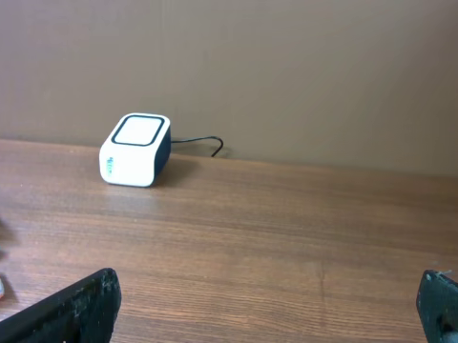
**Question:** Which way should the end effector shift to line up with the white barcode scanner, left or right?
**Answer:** left

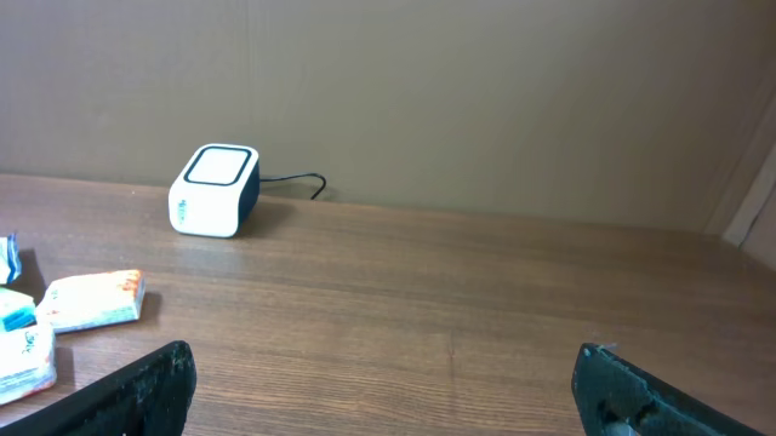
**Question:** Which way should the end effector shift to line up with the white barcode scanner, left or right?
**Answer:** left

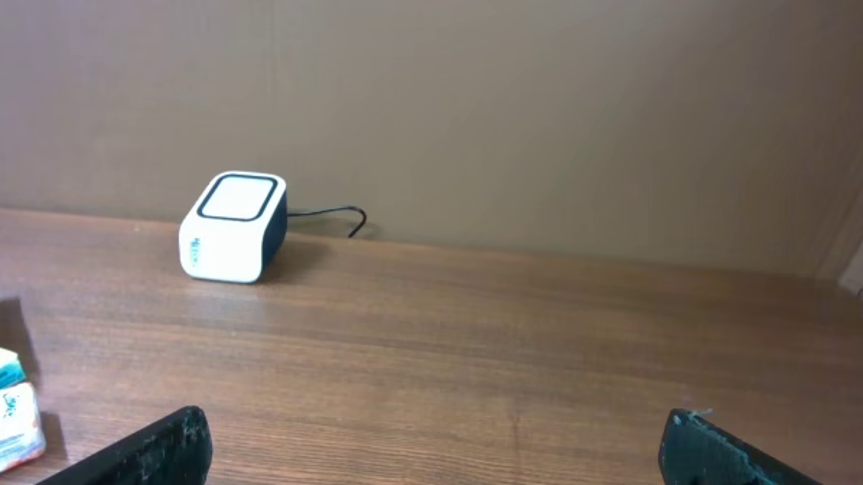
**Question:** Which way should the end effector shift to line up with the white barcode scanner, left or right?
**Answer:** left

